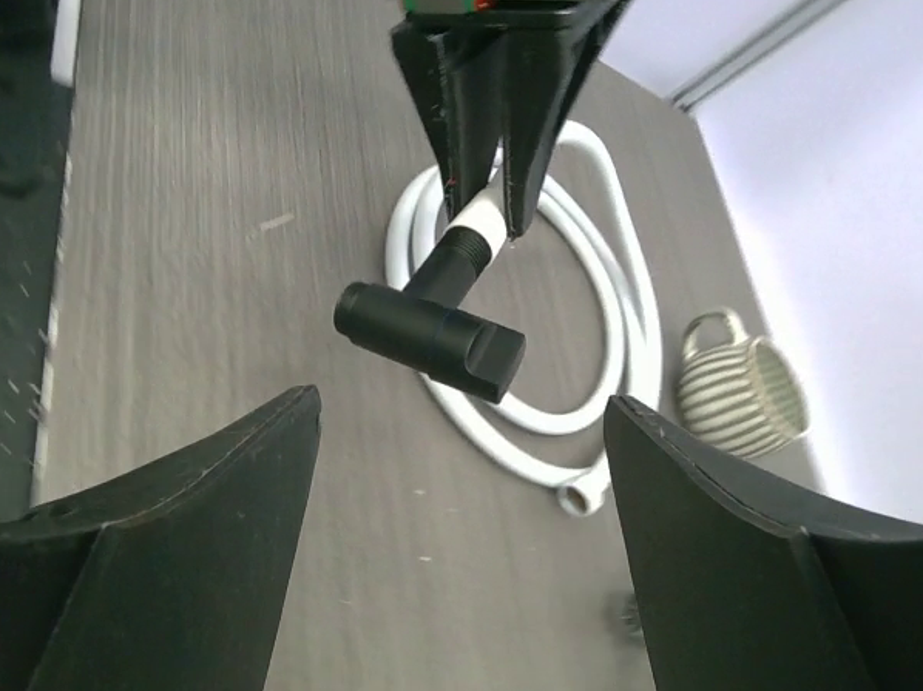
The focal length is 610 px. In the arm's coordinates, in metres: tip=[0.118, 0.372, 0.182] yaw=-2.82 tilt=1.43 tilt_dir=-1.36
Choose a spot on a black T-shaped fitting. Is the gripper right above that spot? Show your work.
Black T-shaped fitting: pixel (429, 337)
Where the gripper would land: (228, 522)
Gap right in the image ≈ 0.009 m
Gap up in the image ≈ 0.036 m
Image right, in the arm's axes = (cos(yaw), sin(yaw)) = (cos(-2.82), sin(-2.82)) = (-0.949, -0.316)
Image up, in the arm's axes = (-sin(yaw), cos(yaw)) = (0.316, -0.949)
Move = gap right × image right + gap up × image up = 0.009 × (-0.949, -0.316) + 0.036 × (0.316, -0.949) = (0.003, -0.037) m
New position = tip + move = (0.118, 0.372) + (0.003, -0.037) = (0.121, 0.335) m
Length of the move = √(0.003² + (-0.037)²) = 0.037 m
Lined up (within 0.02 m)? 0.037 ≥ 0.02, so no
